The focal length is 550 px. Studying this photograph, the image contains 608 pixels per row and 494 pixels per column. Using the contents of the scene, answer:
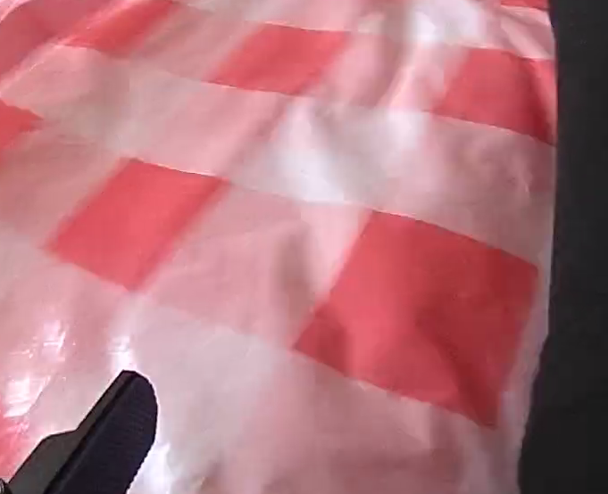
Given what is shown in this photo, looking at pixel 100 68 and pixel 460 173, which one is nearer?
pixel 460 173

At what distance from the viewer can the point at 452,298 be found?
0.150 meters

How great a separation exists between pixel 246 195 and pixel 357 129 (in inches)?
1.99

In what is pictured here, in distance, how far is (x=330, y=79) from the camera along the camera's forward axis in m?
0.235

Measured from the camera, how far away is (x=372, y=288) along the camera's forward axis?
15.7cm

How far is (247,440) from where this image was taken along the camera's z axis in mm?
133

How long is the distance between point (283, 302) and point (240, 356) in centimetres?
2.1

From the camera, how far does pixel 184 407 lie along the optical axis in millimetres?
142

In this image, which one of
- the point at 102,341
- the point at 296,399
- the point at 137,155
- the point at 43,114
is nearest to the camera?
the point at 296,399

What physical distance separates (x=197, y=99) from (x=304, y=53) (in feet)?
0.183

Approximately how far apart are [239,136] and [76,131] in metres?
0.086

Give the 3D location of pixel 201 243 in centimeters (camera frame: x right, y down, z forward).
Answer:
(-3.4, -0.1, 18.1)

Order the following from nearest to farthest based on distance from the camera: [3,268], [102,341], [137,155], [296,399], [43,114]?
[296,399] → [102,341] → [3,268] → [137,155] → [43,114]

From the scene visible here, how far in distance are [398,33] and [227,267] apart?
0.505ft

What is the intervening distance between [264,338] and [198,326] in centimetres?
2.1

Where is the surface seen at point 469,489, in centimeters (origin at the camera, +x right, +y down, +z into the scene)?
(3.6, 5.6, 11.4)

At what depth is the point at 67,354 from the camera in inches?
6.30

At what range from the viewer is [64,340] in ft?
0.538

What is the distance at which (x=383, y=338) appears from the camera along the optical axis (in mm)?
145

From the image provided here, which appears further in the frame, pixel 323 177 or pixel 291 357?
pixel 323 177

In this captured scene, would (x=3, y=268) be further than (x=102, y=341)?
Yes

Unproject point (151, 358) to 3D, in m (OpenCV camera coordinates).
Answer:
(-0.045, 0.032, 0.154)

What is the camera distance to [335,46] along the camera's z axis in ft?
0.831
